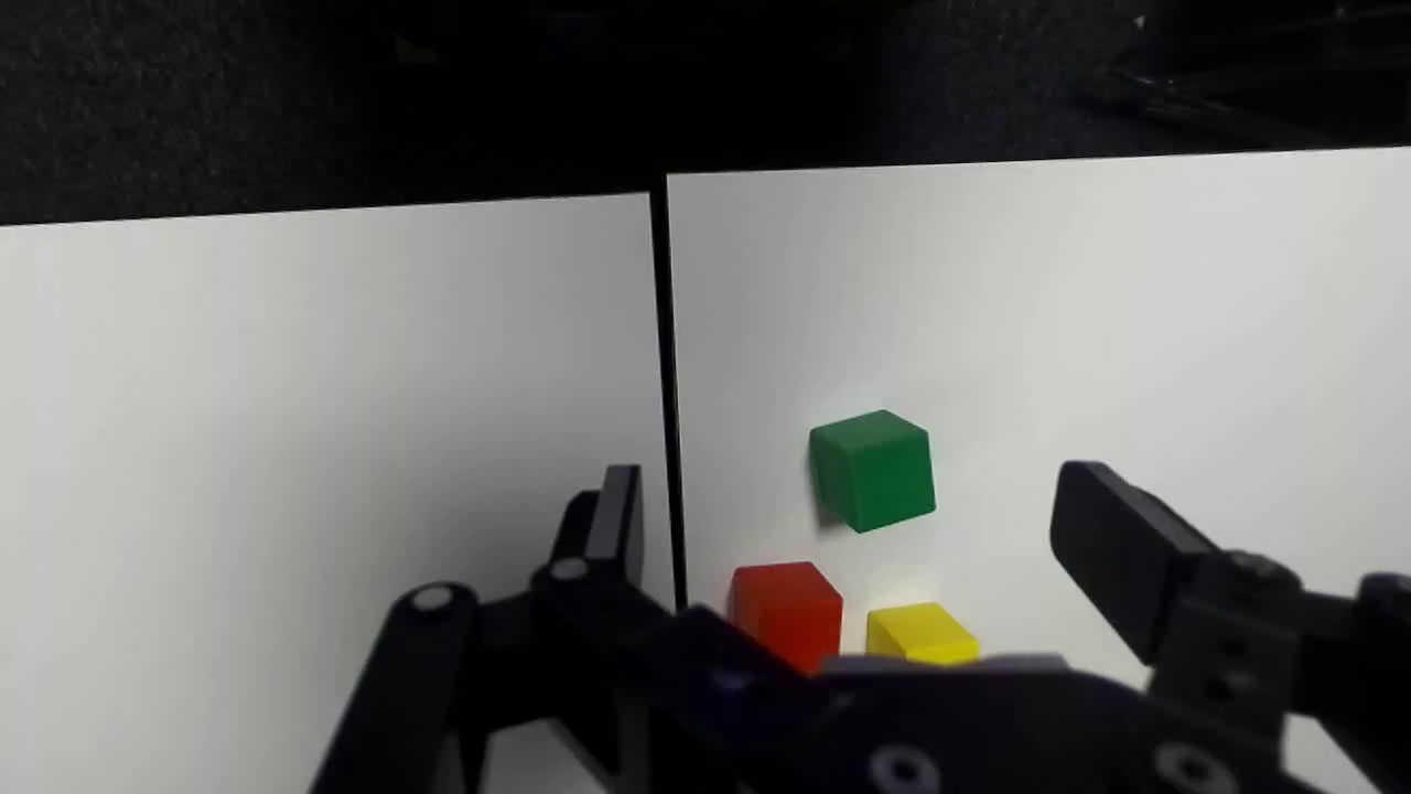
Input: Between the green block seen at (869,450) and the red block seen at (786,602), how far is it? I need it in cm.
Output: 9.7
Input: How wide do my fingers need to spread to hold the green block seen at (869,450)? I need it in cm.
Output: 6.8
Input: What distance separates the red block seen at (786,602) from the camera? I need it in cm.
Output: 42.0
